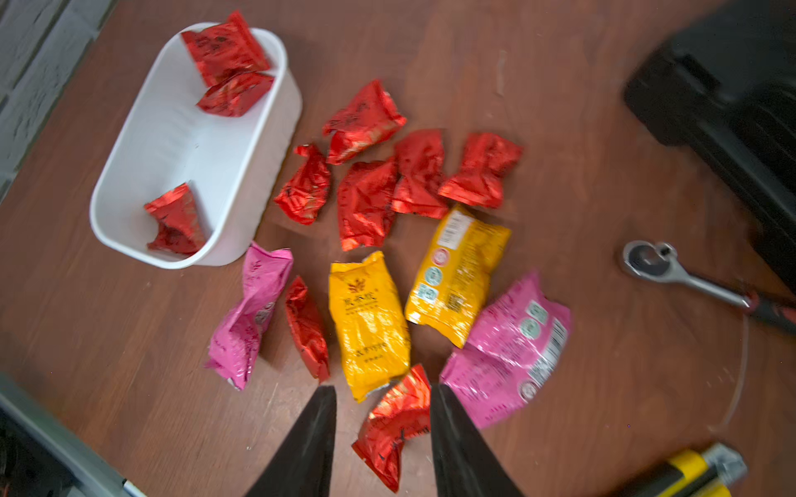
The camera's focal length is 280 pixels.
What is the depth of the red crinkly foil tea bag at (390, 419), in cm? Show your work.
True span: about 4.0 cm
Opposite edges: (372, 410), (419, 434)
Span in pixels = sqrt((419 - 372)^2 + (434 - 410)^2) = 53 px
Depth = focal length * true span / span in pixels = 280 * 4.0 / 53 = 21.1 cm
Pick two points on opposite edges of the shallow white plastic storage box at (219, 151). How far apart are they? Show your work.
True span: about 17.0 cm
Opposite edges: (128, 115), (277, 174)
Span in pixels = sqrt((277 - 128)^2 + (174 - 115)^2) = 160 px
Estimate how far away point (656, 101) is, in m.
0.23
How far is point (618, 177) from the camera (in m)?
0.26
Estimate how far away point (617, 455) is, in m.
0.21
